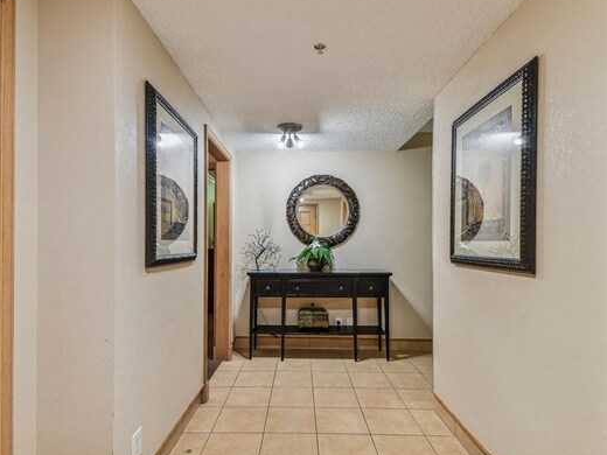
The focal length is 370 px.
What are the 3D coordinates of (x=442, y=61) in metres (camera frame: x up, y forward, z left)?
(0.92, 2.09, -0.77)

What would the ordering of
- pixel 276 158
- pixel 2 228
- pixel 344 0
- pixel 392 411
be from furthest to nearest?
pixel 276 158 → pixel 392 411 → pixel 344 0 → pixel 2 228

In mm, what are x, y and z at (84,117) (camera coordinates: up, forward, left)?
(422, 1392, 838)

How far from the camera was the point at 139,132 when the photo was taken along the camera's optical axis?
162cm

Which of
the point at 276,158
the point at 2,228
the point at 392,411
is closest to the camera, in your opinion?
the point at 2,228

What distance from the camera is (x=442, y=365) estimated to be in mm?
2446

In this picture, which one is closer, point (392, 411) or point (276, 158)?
point (392, 411)

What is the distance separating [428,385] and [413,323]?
1.08 meters

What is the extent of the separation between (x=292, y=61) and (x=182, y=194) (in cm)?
98

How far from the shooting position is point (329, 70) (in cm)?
218

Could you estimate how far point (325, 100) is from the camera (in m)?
2.64

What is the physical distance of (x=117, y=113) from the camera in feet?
4.64

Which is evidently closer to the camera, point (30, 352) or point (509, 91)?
point (30, 352)

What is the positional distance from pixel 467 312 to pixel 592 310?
2.93 feet

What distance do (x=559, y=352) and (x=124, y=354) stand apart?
1651 millimetres

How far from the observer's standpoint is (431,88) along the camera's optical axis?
8.03 feet

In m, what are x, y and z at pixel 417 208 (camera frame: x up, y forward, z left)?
(0.21, 4.12, -1.25)

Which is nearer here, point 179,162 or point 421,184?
point 179,162

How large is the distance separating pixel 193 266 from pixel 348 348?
7.53 ft

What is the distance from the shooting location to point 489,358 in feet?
6.03

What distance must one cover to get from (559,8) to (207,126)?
2158mm

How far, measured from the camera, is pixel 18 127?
51.5 inches

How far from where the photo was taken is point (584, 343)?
4.07 ft
